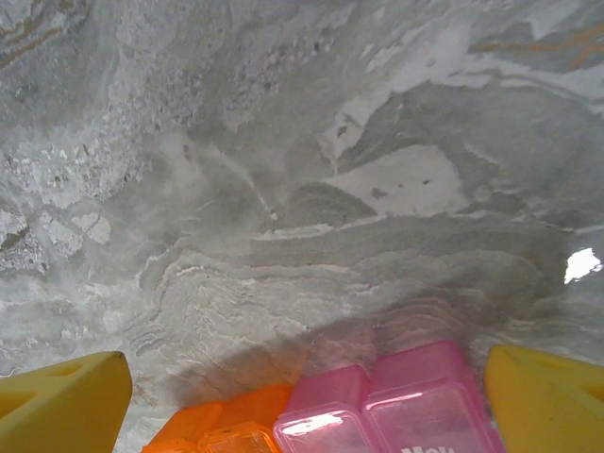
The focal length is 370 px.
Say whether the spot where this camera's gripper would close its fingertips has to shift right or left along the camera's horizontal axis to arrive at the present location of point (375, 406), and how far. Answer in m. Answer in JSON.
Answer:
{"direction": "right", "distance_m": 0.018}

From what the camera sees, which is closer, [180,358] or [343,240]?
[343,240]

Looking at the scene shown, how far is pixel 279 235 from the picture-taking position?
0.379 feet

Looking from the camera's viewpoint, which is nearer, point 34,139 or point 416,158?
point 416,158

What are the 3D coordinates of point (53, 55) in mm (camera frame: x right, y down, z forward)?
(-83, -57, 121)

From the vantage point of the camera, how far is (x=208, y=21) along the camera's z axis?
0.341 ft

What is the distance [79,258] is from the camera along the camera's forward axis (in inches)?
5.56

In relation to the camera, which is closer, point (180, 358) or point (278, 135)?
point (278, 135)

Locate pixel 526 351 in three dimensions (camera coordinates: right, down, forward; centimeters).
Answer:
(5.2, 2.9, 8.5)

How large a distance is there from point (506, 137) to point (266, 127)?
64 millimetres

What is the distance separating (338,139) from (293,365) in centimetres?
7.7

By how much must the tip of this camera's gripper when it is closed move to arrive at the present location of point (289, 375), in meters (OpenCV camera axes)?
(-0.006, 0.016, 0.035)

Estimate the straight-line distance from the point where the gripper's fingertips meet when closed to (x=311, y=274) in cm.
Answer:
3.1

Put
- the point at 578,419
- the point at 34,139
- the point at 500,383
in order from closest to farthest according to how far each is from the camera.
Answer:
the point at 578,419, the point at 500,383, the point at 34,139

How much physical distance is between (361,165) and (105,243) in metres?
0.098

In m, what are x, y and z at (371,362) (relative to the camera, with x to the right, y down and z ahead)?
(0.022, 0.044, 0.118)

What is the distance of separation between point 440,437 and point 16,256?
0.170m

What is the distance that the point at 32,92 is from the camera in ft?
0.417

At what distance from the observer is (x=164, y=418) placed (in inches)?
5.97

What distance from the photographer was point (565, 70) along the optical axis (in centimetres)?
8.5

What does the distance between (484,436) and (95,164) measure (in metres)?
0.146

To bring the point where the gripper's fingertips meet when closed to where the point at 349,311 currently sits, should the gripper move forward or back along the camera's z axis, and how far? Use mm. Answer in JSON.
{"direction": "forward", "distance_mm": 22}

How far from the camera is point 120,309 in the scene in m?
0.142

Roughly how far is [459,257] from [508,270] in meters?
0.013

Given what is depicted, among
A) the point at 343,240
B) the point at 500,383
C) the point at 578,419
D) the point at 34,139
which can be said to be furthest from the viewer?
the point at 34,139

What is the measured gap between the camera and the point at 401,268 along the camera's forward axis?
108 mm

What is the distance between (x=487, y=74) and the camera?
8.9 cm
